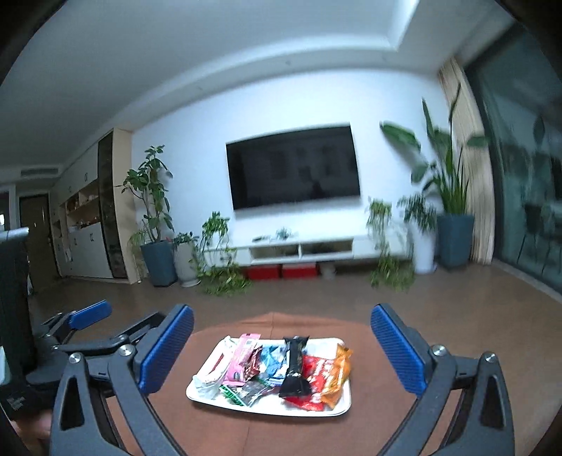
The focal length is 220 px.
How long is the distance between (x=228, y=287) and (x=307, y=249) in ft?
2.833

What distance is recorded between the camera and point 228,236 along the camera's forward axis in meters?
2.301

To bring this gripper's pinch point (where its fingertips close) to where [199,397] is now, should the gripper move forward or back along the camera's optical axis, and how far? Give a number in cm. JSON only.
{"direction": "forward", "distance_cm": 12.8}

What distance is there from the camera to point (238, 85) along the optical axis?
2.006 metres

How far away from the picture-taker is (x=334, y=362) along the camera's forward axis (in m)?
0.316

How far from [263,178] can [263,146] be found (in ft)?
1.146

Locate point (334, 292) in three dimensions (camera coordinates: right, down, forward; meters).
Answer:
(0.422, 0.392, 1.675)

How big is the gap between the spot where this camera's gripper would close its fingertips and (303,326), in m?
0.406

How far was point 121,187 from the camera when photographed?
2.247 meters

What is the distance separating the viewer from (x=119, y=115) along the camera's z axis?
6.456 ft

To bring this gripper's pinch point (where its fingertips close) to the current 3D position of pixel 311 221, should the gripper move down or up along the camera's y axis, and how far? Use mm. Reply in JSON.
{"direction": "up", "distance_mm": 266}

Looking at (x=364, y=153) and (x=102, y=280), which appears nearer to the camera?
(x=364, y=153)

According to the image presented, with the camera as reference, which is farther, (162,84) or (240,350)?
(162,84)

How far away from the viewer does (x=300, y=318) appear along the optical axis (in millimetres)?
530

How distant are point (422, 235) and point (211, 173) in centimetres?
226.2

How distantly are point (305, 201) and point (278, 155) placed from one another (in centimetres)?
54.7

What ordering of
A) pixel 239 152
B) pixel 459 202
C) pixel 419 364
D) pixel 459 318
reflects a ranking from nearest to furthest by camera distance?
pixel 419 364
pixel 459 318
pixel 459 202
pixel 239 152

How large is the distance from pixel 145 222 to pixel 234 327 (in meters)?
2.475

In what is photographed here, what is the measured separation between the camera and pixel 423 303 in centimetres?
124.1

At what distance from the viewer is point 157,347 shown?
7.1cm

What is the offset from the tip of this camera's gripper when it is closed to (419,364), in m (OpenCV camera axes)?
(0.051, 0.009, -0.069)

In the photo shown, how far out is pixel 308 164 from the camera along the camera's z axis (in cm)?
205.2

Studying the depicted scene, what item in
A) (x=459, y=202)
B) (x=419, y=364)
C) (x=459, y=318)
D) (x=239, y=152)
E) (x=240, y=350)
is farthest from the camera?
(x=239, y=152)

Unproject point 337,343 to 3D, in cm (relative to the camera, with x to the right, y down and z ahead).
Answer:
(10.7, 19.5, 38.0)

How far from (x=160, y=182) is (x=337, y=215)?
218.3cm

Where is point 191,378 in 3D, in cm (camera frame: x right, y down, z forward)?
(-17.4, 25.9, 32.8)

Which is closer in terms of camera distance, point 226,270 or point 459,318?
point 459,318
